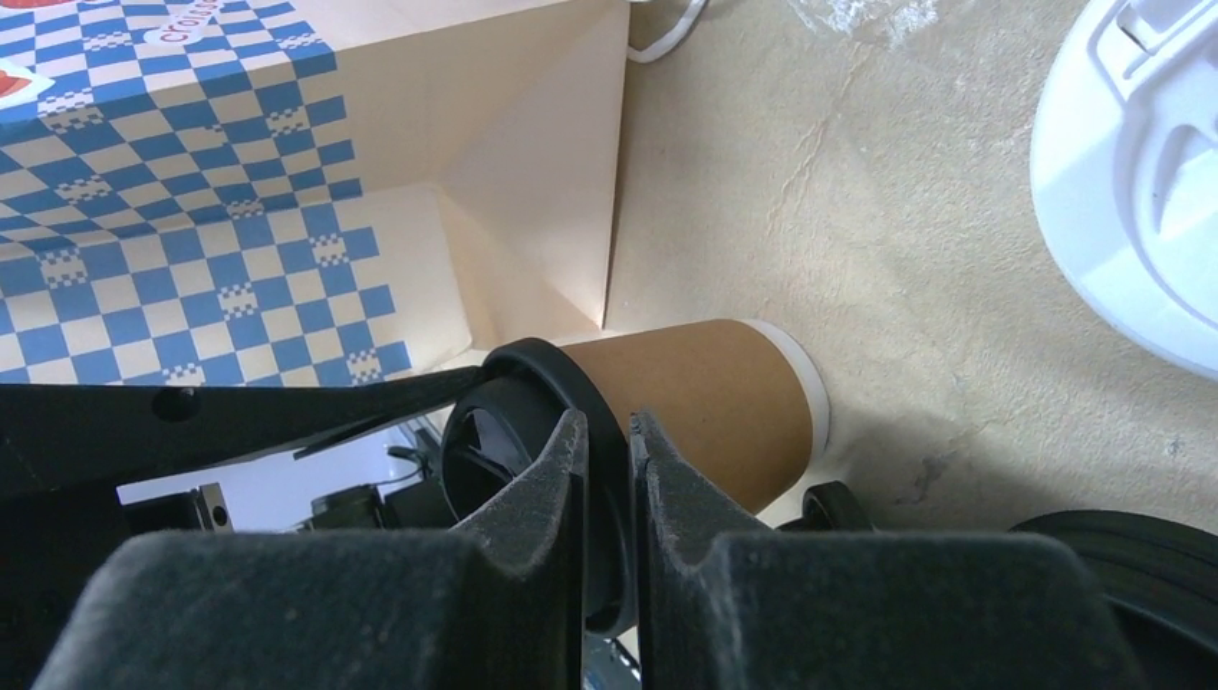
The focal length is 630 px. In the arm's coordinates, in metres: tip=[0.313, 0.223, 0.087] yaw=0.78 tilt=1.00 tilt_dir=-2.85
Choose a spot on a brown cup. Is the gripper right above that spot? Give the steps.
Brown cup: pixel (724, 380)
Going straight down, the gripper lands at: (841, 326)
Offset right in the image ~ -0.009 m
Offset up in the image ~ -0.009 m
Image right, in the arm's axes = (cos(yaw), sin(yaw)) = (cos(0.78), sin(0.78)) = (0.711, 0.703)
Image up, in the arm's axes = (-sin(yaw), cos(yaw)) = (-0.703, 0.711)
Move = offset right * image right + offset up * image up = -0.009 * (0.711, 0.703) + (-0.009) * (-0.703, 0.711) = (0.000, -0.013) m
Target = tip + move = (0.313, 0.223) + (0.000, -0.013) = (0.313, 0.210) m
Distance to move = sqrt(0.000**2 + (-0.013)**2) = 0.013 m
Lined up (within 0.02 m)? 0.013 < 0.02, so yes
